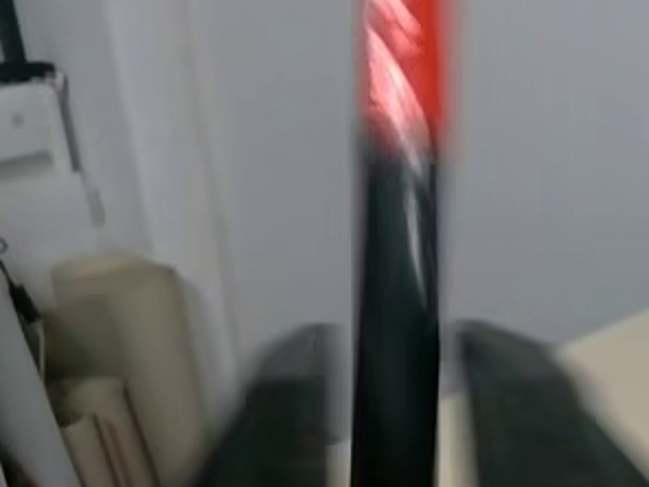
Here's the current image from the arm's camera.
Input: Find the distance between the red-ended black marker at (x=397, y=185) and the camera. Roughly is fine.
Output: 9 centimetres, roughly.
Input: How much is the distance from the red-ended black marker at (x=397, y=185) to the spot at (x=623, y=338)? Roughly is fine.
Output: Approximately 41 centimetres.
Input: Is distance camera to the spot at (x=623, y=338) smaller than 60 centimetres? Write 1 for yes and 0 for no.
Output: 1
